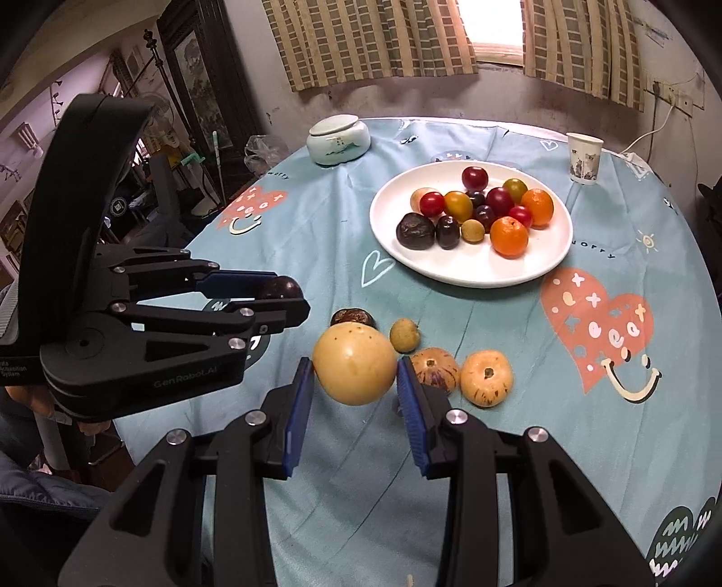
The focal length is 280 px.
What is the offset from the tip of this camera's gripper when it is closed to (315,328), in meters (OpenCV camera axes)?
(-0.044, -0.002, 0.152)

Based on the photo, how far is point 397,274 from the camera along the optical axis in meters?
0.296

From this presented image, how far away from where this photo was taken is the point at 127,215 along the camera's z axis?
2.838 m

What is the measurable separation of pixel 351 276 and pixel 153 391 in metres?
0.259

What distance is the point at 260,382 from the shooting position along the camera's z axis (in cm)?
25.3

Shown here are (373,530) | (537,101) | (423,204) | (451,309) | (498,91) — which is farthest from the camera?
(498,91)

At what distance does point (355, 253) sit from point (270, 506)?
0.946 feet

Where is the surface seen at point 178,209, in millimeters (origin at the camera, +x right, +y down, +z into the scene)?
(-1346, -644, 1699)

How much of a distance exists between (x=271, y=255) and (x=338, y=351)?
0.300 metres

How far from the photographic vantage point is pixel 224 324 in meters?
0.107

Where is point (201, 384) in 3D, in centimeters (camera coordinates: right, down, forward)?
(-5.6, 3.2, 8.5)

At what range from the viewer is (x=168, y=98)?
1.277 m

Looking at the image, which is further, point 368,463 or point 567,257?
point 567,257

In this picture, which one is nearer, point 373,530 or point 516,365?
point 373,530

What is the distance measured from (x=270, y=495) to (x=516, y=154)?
62.3 centimetres

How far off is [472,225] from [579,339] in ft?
0.556

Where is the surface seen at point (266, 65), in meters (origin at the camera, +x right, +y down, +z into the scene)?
(-0.508, -1.275, 1.087)

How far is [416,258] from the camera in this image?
300mm

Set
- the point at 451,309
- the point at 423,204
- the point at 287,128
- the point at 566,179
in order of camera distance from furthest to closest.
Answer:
the point at 287,128, the point at 566,179, the point at 423,204, the point at 451,309

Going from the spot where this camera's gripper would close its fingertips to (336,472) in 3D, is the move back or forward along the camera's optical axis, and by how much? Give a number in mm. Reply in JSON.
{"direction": "forward", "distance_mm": 57}

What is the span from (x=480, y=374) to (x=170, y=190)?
2232 mm

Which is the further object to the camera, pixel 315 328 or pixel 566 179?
pixel 566 179

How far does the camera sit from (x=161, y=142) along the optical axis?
1.681 m

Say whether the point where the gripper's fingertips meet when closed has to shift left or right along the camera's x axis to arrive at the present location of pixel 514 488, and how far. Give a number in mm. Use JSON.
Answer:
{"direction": "right", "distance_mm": 44}

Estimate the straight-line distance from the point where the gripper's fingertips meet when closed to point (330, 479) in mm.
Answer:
122

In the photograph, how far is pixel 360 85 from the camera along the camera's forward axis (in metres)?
1.010

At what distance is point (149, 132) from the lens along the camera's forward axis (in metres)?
1.467
